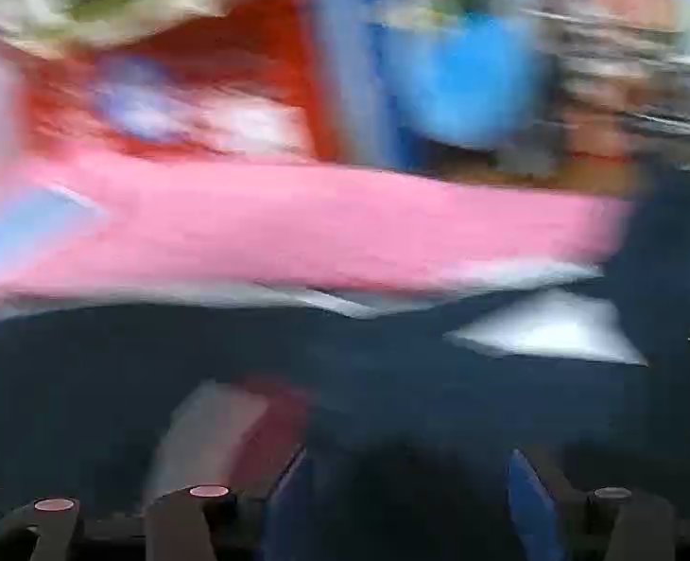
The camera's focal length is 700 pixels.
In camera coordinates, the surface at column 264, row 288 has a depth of 13 inches.
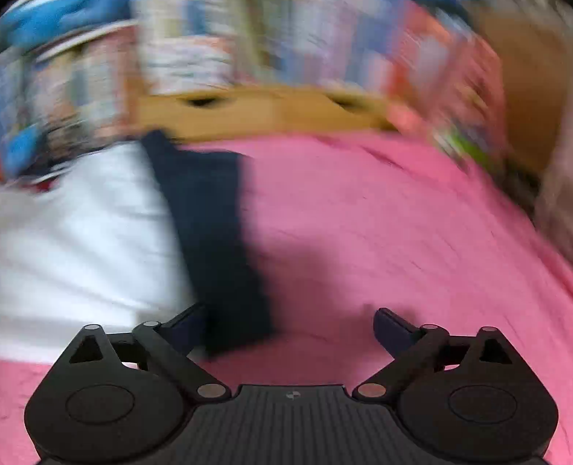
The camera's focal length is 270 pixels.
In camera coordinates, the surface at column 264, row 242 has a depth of 9 inches.
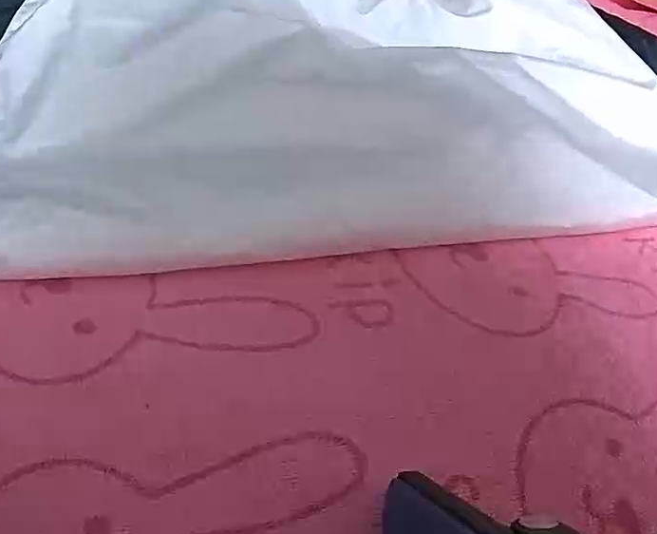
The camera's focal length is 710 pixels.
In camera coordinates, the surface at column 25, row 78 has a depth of 10 inches.
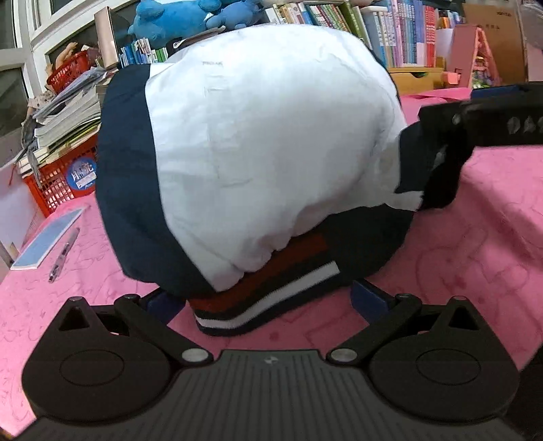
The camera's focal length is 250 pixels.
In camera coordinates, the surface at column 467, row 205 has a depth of 7 inches.
